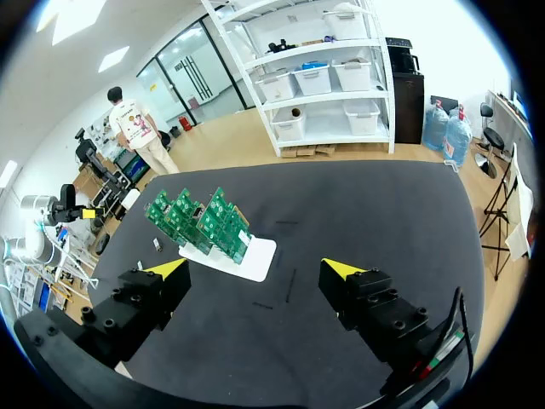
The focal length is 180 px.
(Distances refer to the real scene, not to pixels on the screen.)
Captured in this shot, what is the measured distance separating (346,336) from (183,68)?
4.525m

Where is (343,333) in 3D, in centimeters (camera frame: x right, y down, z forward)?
(11.2, 18.2, 17.1)

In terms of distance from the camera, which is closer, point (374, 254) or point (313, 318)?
point (313, 318)

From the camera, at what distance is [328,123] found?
1.569 meters

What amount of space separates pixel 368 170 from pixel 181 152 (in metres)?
3.432

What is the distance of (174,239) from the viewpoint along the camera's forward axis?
0.329 m

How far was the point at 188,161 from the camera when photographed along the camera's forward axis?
2.684 metres

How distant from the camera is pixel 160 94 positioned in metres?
3.664

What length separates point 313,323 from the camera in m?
0.199

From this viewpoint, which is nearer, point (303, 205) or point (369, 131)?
point (303, 205)

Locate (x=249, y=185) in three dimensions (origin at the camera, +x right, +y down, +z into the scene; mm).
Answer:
(-26, -33, 457)

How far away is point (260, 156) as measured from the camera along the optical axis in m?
1.949

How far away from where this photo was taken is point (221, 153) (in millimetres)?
2375

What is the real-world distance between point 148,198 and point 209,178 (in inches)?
13.61

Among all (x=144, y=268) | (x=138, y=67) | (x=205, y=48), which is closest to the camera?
(x=144, y=268)

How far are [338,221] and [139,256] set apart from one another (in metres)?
0.544

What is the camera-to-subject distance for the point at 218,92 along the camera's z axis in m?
3.255

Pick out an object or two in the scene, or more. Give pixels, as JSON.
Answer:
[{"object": "cards", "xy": [197, 223]}]
